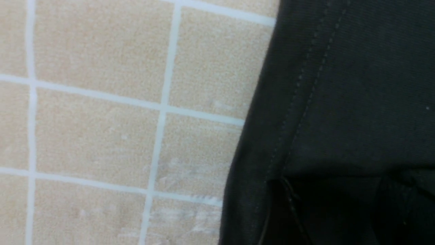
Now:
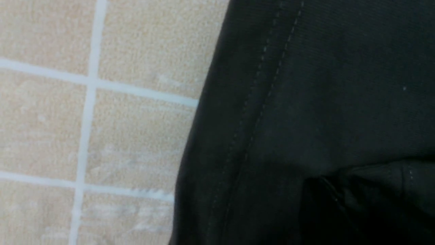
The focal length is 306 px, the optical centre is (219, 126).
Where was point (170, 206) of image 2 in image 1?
[222, 211]
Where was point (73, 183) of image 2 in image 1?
[145, 190]
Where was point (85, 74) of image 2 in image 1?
[159, 102]
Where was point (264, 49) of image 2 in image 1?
[299, 77]
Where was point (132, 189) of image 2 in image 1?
[191, 196]
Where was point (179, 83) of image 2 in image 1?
[231, 107]
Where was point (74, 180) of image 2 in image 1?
[146, 187]
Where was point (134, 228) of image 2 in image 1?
[192, 230]
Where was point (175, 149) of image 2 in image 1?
[227, 162]
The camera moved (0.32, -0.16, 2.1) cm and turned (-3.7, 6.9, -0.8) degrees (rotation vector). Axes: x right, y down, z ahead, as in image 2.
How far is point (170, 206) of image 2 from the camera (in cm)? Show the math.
In image 1: (222, 211)
Lens distortion: small
Corrected for the turn = (222, 211) rotated by (3.7, -6.9, 0.8) degrees = (184, 190)
Shift in y = 190 - 206 = -16 px
Pixels from centre = 190 - 126 = 64 px
Depth = (focal length * move down - pixels from centre * move ahead) / shift = (306 * (-0.16) - 64 * 2.1) / (-16) = (-48.96 - 134.4) / (-16) = -183.36 / (-16) = 11.5 cm
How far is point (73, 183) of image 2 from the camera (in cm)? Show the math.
In image 1: (145, 190)
Lens distortion: small
Corrected for the turn = (145, 190) rotated by (3.7, -6.9, 0.8) degrees = (105, 170)
Shift in x = 105 - 73 = 32 px
Pixels from centre = 105 - 219 = -114 px
Depth = (focal length * move right - pixels from centre * move ahead) / shift = (306 * 0.32 - (-114) * 2.1) / 32 = (97.92 - (-239.4)) / 32 = 337.32 / 32 = 10.5 cm
